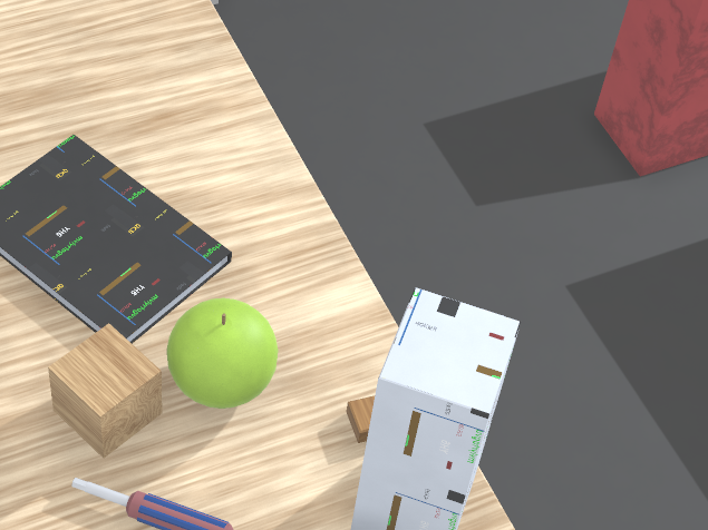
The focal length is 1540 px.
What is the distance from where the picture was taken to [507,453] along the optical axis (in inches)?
82.33

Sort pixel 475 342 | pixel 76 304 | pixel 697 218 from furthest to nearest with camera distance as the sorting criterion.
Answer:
1. pixel 697 218
2. pixel 76 304
3. pixel 475 342

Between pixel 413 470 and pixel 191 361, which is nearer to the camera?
pixel 413 470

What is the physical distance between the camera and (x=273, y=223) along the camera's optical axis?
122.6 centimetres

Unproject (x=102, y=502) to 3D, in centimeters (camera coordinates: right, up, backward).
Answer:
(-17.4, -16.5, -105.9)

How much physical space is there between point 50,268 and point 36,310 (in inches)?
1.32

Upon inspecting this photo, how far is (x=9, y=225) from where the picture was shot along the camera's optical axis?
3.886ft

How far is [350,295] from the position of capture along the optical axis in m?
1.189

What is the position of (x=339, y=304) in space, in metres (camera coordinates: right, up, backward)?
(-0.011, -0.030, -1.182)

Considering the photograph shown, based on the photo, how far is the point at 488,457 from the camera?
6.841 feet

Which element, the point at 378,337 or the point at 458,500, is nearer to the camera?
the point at 458,500

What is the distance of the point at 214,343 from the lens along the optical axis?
1.064 meters

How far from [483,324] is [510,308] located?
131.0cm

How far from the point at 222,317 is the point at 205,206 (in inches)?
7.38

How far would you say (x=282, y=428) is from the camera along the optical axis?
43.68 inches

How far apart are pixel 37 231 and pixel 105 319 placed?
0.100m

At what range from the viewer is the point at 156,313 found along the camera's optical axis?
3.761 ft

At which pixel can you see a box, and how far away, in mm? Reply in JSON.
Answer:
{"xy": [432, 415], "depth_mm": 923}

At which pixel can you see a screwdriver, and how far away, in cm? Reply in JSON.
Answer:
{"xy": [158, 511], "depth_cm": 103.8}

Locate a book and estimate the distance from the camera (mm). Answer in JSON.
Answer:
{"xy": [96, 239], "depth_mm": 1183}
